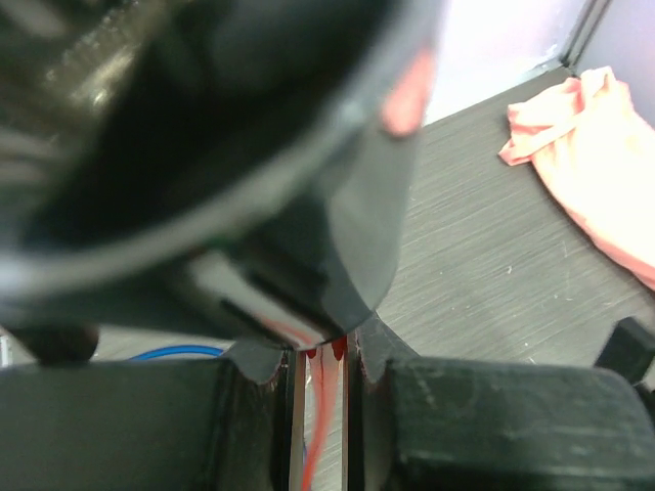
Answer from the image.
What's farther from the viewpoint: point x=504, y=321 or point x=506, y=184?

point x=506, y=184

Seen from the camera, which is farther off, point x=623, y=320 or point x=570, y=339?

point x=570, y=339

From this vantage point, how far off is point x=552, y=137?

approximately 63.5 cm

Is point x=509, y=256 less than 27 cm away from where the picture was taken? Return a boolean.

false

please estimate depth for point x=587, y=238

approximately 61.2 cm

